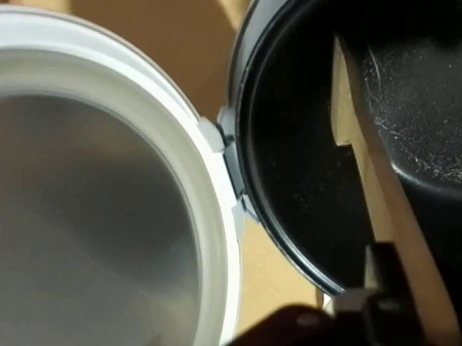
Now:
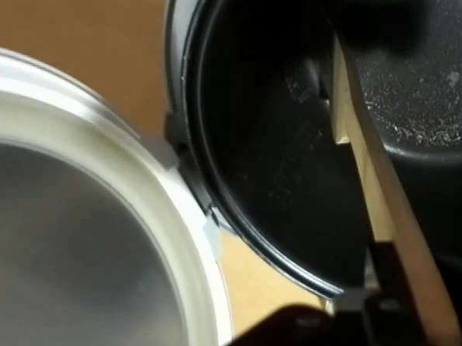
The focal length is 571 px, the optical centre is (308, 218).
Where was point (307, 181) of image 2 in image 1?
[329, 189]
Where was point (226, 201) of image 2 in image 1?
[257, 192]
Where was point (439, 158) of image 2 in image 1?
[450, 192]
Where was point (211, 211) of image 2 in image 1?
[242, 197]
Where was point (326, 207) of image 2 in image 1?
[341, 215]
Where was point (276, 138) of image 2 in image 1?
[309, 147]
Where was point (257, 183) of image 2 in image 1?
[286, 182]
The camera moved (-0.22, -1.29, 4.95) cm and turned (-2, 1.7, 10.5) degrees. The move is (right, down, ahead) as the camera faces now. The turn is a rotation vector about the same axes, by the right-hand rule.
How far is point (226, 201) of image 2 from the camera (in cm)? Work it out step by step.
Match in image 1: (257, 192)
Lens distortion: small
Without the rotation = (257, 192) rotated by (2, -1.7, -10.5) degrees = (234, 183)
Parallax in y = 183 - 201 = -18 px
Pixels from centre = 183 - 218 = -35 px
Depth = (focal length * move down - pixels from centre * move ahead) / parallax = (571 * (-1.29) - (-35) * 4.95) / (-18) = (-736.59 - (-173.25)) / (-18) = -563.34 / (-18) = 31.3 cm
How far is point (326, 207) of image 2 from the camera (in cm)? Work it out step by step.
Match in image 1: (341, 215)
Lens distortion: small
Without the rotation = (341, 215) rotated by (2, -1.7, -10.5) degrees = (321, 191)
Parallax in y = 191 - 207 = -16 px
Pixels from centre = 191 - 218 = -27 px
Depth = (focal length * move down - pixels from centre * move ahead) / parallax = (571 * (-1.29) - (-27) * 4.95) / (-16) = (-736.59 - (-133.65)) / (-16) = -602.94 / (-16) = 37.7 cm
